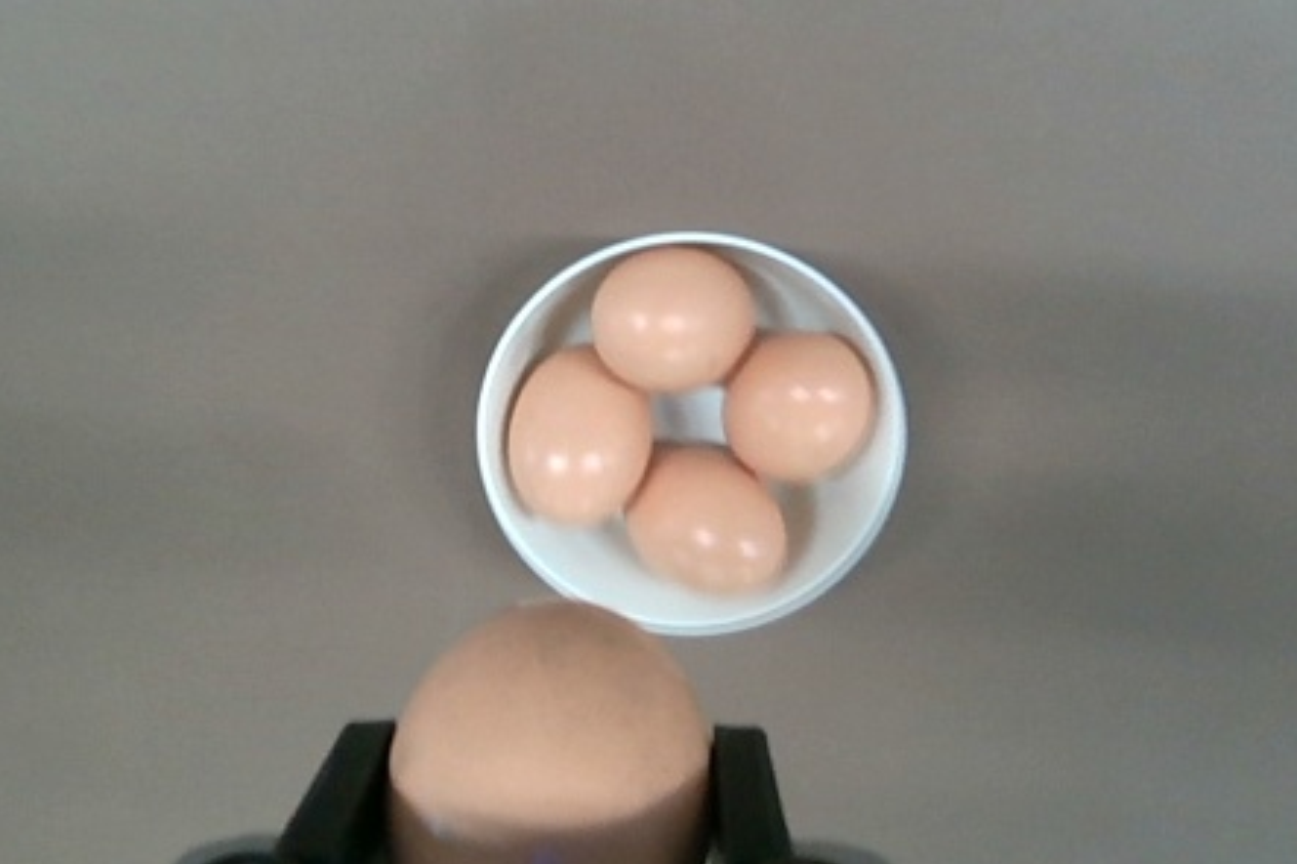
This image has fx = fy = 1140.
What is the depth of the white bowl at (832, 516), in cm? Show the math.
True size: about 12.2 cm
Edges: (492, 355), (891, 506)
Size in the image = sqrt((891 - 492)^2 + (506 - 355)^2) = 427 px
Depth = focal length * true size / size in the image = 1140 * 12.2 / 427 = 32.6 cm
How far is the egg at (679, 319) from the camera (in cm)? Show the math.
True size: about 4.4 cm
Edges: (592, 319), (753, 319)
Size in the image = 753 - 592 = 161 px
Depth = focal length * true size / size in the image = 1140 * 4.4 / 161 = 31.2 cm
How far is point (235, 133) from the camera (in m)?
0.34
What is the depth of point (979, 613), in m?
0.38
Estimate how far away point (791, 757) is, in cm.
40.3
